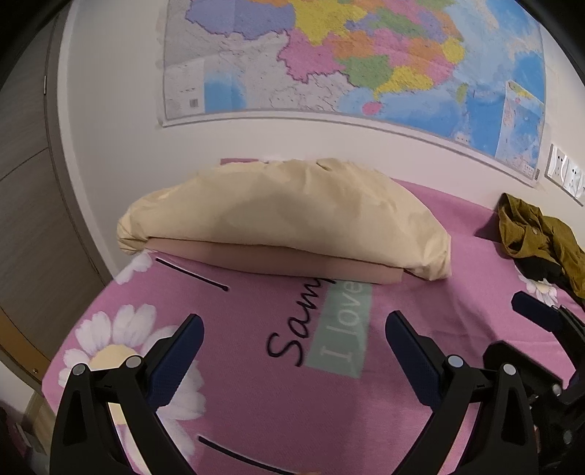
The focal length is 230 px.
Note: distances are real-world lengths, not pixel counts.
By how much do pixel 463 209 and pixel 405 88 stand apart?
10.60 inches

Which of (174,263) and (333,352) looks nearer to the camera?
(333,352)

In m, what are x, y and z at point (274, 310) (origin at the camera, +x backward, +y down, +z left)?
(-0.202, 0.055, 0.016)

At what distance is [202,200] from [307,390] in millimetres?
222

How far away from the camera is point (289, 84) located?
34.6cm

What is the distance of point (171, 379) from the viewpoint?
6.8 centimetres

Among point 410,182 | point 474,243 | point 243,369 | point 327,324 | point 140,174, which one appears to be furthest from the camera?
point 140,174

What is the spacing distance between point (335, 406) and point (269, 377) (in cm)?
5.3

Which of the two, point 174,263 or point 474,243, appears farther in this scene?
point 474,243

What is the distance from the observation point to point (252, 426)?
0.389ft

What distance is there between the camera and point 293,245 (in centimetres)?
21.5

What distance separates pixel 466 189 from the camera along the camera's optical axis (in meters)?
0.35

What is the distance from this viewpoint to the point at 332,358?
0.536 ft

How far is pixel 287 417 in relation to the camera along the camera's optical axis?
12.5cm

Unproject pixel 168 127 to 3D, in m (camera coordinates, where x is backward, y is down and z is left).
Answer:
(-0.442, -0.309, 0.309)

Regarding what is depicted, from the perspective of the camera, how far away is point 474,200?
0.36m

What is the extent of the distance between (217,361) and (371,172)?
0.29 m

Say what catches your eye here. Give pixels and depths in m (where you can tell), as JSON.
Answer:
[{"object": "pink bedsheet", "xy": [421, 311], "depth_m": 0.192}, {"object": "folded cream garment", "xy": [285, 216], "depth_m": 0.220}, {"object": "olive garment", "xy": [538, 234]}]
